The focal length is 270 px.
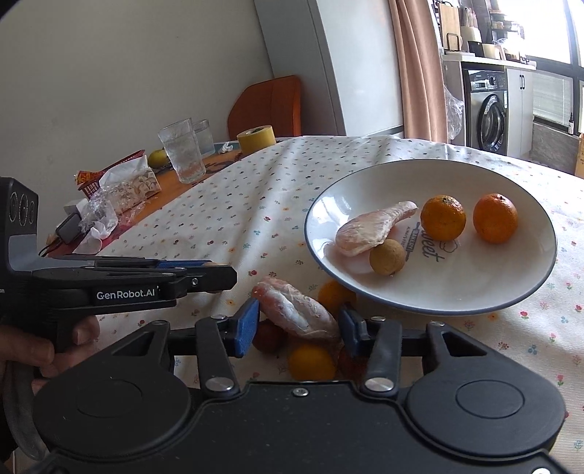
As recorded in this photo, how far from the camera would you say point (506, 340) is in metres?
0.127

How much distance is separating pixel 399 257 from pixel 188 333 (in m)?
0.145

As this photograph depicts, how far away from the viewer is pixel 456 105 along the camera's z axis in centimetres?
111.5

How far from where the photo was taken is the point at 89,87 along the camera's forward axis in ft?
2.685

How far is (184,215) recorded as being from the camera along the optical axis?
38.0 centimetres

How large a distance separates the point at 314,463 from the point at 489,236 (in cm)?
21.7

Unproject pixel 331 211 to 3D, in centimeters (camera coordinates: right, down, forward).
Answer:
(2.8, -2.6, 24.2)

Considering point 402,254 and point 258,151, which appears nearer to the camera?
point 402,254

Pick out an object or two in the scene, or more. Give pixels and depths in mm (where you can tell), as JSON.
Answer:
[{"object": "plate", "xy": [431, 306]}, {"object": "peeled pomelo segment", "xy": [296, 310], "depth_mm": 132}]

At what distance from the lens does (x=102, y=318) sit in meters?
0.227

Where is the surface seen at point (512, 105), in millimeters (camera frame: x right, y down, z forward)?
(1593, -1012, 1371)

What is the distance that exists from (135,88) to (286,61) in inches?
28.58

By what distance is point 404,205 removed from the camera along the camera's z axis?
220 millimetres

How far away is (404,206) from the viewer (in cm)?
22.0

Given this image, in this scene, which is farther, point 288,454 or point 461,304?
point 461,304

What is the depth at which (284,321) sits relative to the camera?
0.129m

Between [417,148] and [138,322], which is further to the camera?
[417,148]

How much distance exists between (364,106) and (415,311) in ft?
3.389
